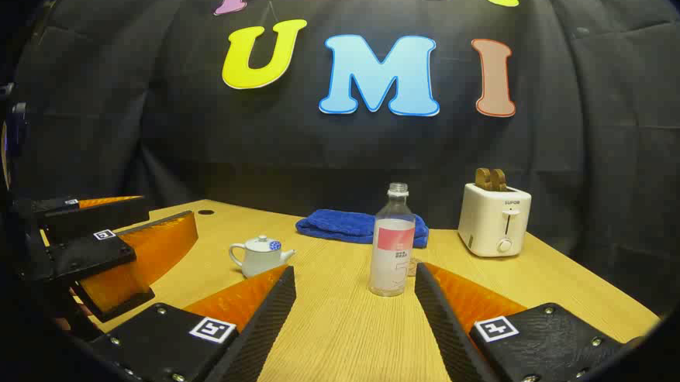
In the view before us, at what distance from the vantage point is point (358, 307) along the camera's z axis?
311mm

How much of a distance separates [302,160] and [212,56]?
59.7cm

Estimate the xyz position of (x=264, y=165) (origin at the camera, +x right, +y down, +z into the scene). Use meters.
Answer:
(-0.238, -0.087, 0.750)

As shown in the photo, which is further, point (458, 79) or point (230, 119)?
point (230, 119)

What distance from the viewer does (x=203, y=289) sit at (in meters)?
0.31

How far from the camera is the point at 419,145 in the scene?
65.7cm

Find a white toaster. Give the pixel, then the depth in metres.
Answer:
(495, 218), 0.422 metres

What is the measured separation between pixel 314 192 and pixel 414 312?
0.52 metres

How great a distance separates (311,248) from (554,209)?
2.578 feet

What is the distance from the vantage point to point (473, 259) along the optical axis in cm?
45.3

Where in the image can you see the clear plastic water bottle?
(392,242)

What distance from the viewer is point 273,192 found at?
0.78m

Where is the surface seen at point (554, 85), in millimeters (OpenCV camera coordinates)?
(753, -392, 543)

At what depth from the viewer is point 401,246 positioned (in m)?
0.32

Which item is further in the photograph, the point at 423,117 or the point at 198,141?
the point at 198,141

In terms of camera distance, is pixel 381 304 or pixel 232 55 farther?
pixel 232 55

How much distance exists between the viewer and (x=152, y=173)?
68.4 cm

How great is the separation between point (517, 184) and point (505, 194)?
1.010 feet

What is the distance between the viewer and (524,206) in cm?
39.7
